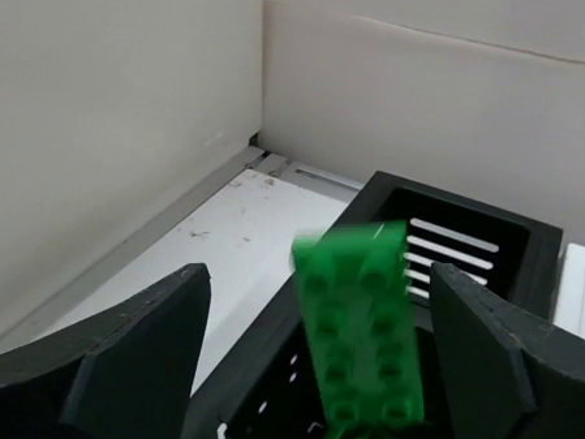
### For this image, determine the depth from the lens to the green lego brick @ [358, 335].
The green lego brick @ [358, 335] sits about 14.0 cm away.

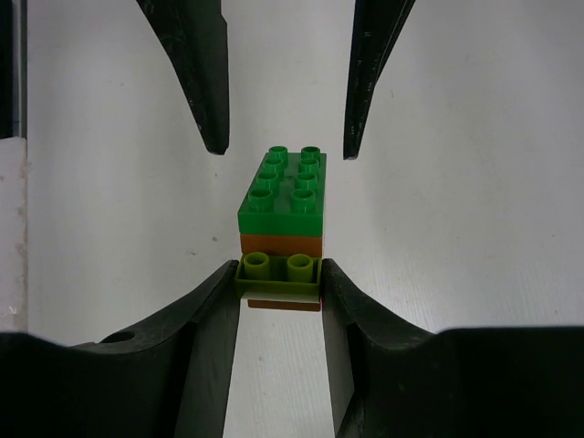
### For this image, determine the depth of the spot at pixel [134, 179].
The spot at pixel [134, 179] sits about 39.9 cm away.

